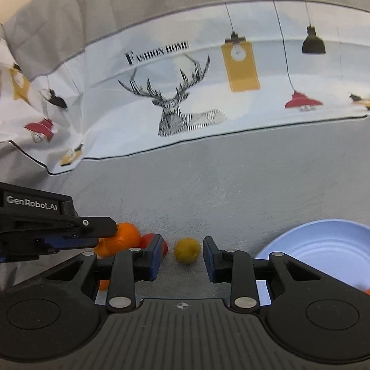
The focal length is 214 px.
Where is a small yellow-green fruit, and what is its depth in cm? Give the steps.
Location: (187, 250)
Edge pixels: (184, 264), (190, 237)
Size in pixels = sqrt((190 - 184)^2 + (264 - 237)^2) = 28 px
Physical size: about 3.0 cm
Distance = focal length * physical size / size in pixels = 214 * 3.0 / 28 = 22.9 cm
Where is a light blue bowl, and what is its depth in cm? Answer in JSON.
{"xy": [342, 250], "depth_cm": 16.6}
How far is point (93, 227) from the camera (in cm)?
16.1
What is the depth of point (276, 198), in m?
0.238
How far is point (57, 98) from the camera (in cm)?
38.8
